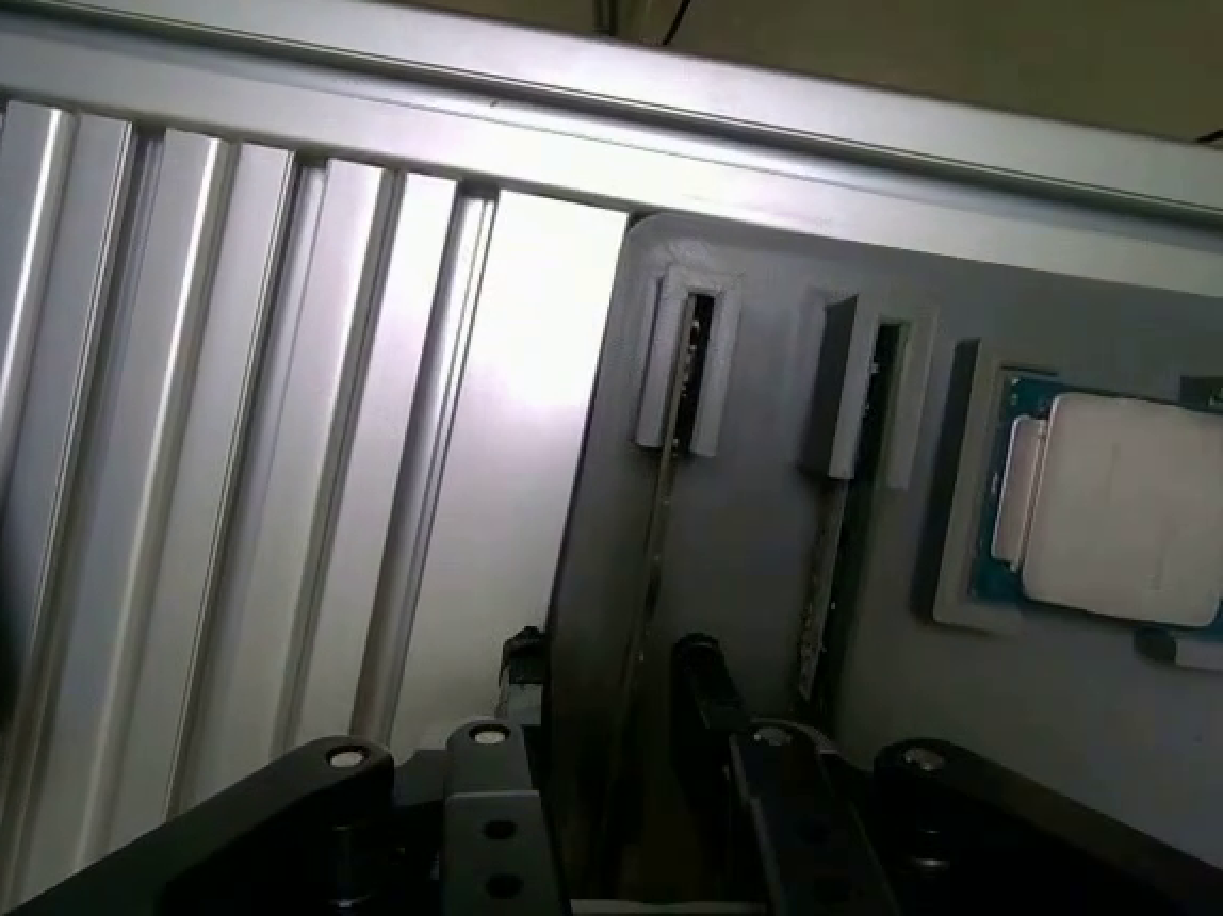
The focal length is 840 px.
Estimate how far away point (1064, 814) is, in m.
0.088
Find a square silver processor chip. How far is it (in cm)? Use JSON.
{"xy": [1117, 510], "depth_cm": 16.1}
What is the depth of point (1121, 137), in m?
0.182
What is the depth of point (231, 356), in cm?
19.5
